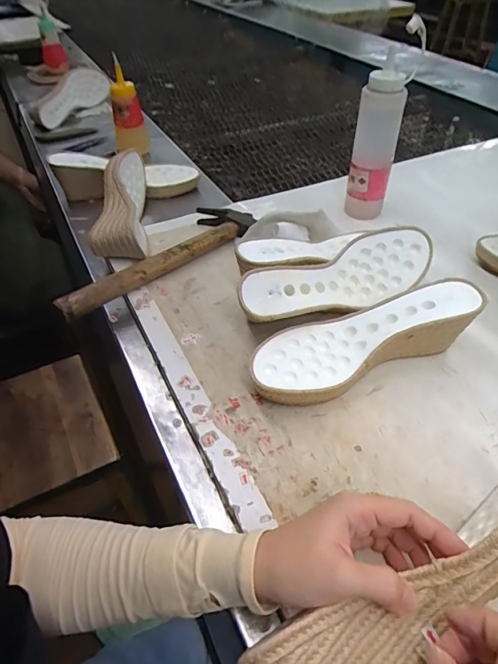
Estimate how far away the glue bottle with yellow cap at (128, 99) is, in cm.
82.3
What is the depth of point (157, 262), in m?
0.562
